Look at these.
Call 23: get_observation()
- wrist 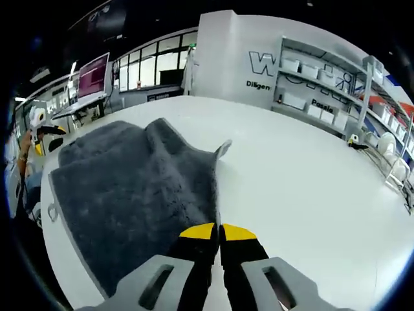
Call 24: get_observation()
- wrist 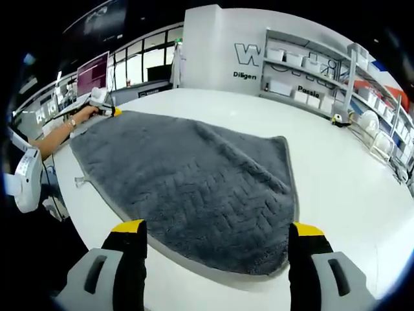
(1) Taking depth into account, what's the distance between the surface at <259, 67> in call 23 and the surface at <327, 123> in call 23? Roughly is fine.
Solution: About 1.6 m
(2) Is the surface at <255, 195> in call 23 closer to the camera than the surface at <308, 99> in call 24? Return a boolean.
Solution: True
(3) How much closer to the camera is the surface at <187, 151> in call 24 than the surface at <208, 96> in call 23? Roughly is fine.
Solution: 2.3 m
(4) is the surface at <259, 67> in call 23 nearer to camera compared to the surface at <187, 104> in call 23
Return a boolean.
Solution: False
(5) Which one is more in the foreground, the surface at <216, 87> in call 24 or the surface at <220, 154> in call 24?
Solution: The surface at <220, 154> in call 24
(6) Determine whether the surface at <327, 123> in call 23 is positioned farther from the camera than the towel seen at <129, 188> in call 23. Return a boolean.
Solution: True
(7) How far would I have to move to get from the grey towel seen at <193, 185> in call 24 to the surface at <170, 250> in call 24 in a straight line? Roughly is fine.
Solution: About 0.1 m
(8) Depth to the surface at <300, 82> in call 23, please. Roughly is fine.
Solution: About 1.8 m
